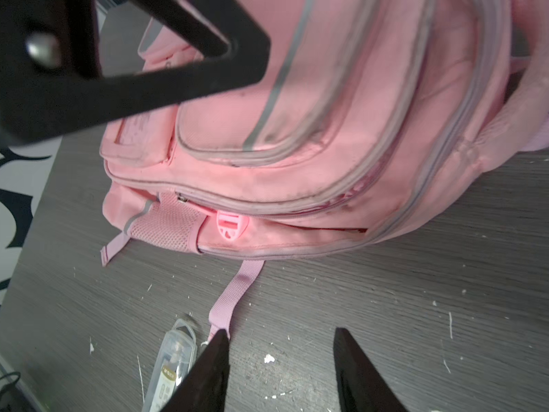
- Do you agree or disagree: the gripper isn't to the left of the grey strip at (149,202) in the wrist camera image.
- agree
- A cursor meant for the grey strip was placed on the zip slider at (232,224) by mistake. Which direction, as seen in this photo, corrects it: left or right?
- left
- Counting everything to the gripper's right as seen by the camera, is the zip slider one of the things counted?
- no
